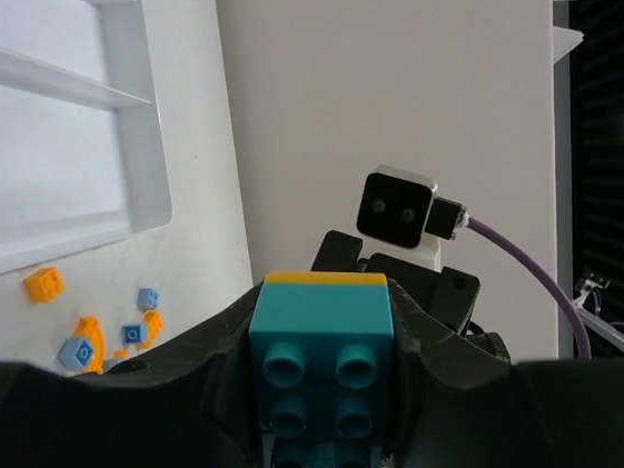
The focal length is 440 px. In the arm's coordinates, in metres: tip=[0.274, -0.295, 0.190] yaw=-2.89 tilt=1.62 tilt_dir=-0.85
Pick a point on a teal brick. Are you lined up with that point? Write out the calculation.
Teal brick: at (323, 321)
Where the gripper would land, going straight down: left of the picture
Gap right in the picture ≈ -0.016 m, ignoring height (the point only appears right of the landing spot because of the viewpoint)
Gap up in the picture ≈ -0.045 m
Picture right, in the arm's axes = (cos(yaw), sin(yaw)) = (cos(-2.89), sin(-2.89)) = (-0.969, -0.249)
Picture up, in the arm's axes = (-sin(yaw), cos(yaw)) = (0.249, -0.969)
Move = gap right * picture right + gap up * picture up = -0.016 * (-0.969, -0.249) + (-0.045) * (0.249, -0.969) = (0.004, 0.048) m
Target = tip + move = (0.274, -0.295) + (0.004, 0.048) = (0.278, -0.247) m
Distance to move = sqrt(0.004^2 + 0.048^2) = 0.048 m
Lined up (within 0.02 m)? 0.048 >= 0.02, so no
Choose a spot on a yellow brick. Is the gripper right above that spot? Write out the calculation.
Yellow brick: at (325, 279)
Where the gripper would land, going straight down: left of the picture
Gap right in the picture ≈ -0.016 m, ignoring height (the point only appears right of the landing spot because of the viewpoint)
Gap up in the picture ≈ -0.024 m
Picture right, in the arm's axes = (cos(yaw), sin(yaw)) = (cos(-2.89), sin(-2.89)) = (-0.969, -0.249)
Picture up, in the arm's axes = (-sin(yaw), cos(yaw)) = (0.249, -0.969)
Move = gap right * picture right + gap up * picture up = -0.016 * (-0.969, -0.249) + (-0.024) * (0.249, -0.969) = (0.010, 0.027) m
Target = tip + move = (0.274, -0.295) + (0.010, 0.027) = (0.284, -0.268) m
Distance to move = sqrt(0.010^2 + 0.027^2) = 0.029 m
Lined up (within 0.02 m)? 0.029 >= 0.02, so no
